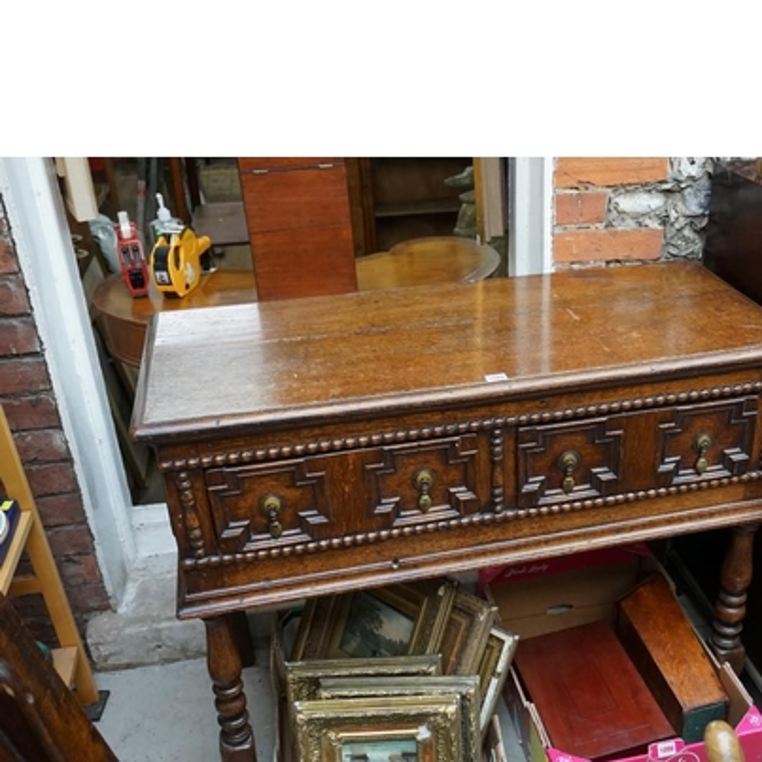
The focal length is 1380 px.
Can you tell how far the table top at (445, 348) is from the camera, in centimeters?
212.2 centimeters.
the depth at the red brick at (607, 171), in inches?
94.8 inches.
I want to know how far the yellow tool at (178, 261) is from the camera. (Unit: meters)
2.744 meters.
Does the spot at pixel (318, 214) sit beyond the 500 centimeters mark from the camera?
No.
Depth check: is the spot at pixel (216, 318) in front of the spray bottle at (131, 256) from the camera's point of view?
Yes.
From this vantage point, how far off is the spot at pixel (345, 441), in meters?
2.002 meters.
